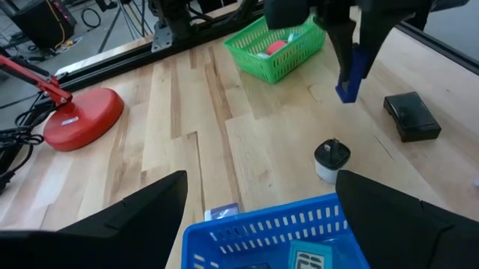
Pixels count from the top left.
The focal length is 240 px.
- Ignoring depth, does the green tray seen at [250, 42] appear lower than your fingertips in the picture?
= No
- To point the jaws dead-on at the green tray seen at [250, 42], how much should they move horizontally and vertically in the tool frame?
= Right: 4 mm, then up: 67 mm
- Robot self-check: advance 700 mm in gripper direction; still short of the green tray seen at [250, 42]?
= No
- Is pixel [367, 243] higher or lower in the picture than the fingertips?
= Lower
